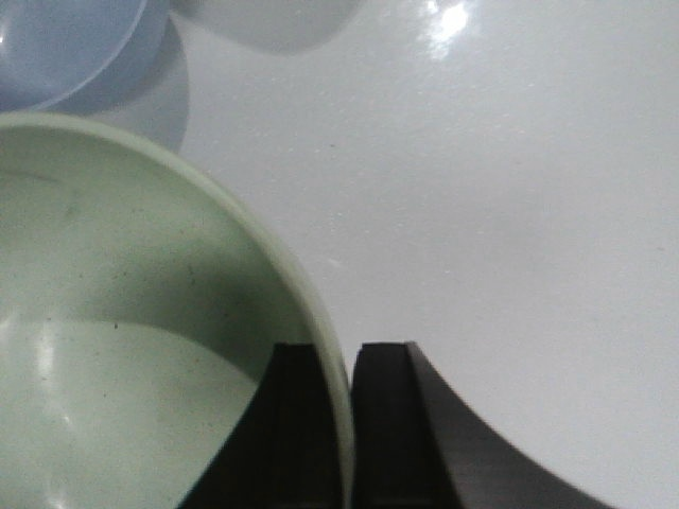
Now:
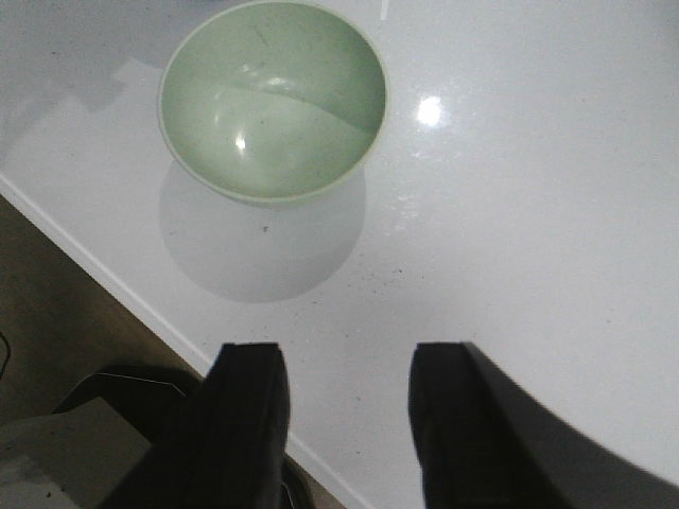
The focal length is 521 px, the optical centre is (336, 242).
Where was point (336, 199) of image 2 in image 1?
hidden
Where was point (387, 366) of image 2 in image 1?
out of view
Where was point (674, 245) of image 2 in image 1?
out of view
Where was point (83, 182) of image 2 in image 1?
out of view
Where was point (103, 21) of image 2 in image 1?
out of view
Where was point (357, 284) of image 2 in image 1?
out of view
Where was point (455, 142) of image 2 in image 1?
[451, 324]
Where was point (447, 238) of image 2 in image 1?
hidden
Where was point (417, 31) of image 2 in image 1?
[384, 135]
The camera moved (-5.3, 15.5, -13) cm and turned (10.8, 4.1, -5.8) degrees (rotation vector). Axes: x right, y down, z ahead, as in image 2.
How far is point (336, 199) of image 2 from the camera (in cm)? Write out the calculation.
In image 1: hidden, so can't triangulate
Depth by eye ~ 34.8 cm
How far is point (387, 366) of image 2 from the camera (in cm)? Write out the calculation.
In image 1: out of view, so can't triangulate
Depth by eye ~ 31.4 cm
